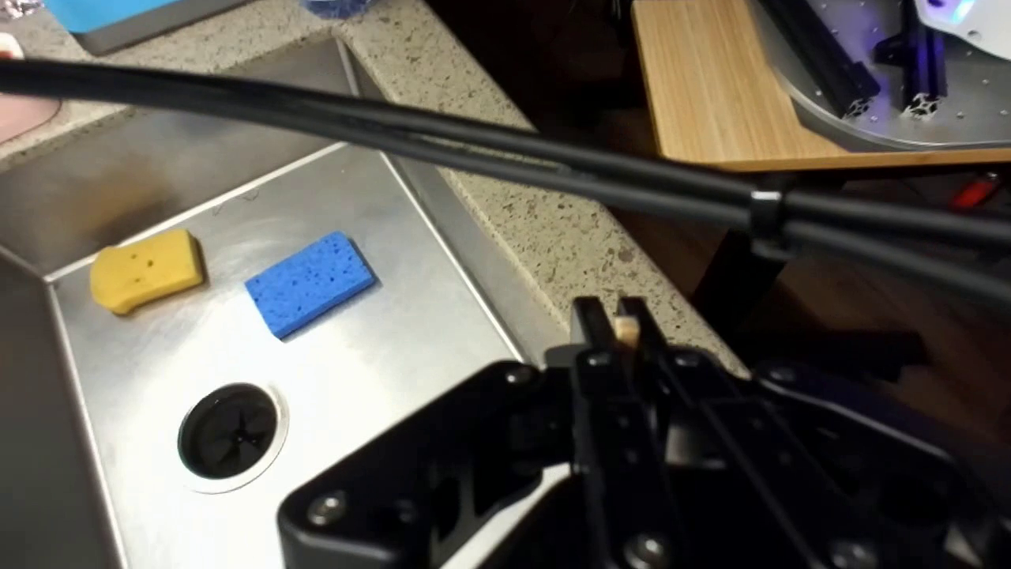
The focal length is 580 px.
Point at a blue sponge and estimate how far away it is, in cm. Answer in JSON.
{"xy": [310, 285], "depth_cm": 58.3}
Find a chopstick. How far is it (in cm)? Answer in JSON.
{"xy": [626, 332], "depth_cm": 15.6}
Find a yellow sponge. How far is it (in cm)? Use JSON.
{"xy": [148, 270], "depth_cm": 59.1}
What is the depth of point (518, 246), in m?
0.436
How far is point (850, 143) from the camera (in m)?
0.535
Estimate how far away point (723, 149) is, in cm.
53.8
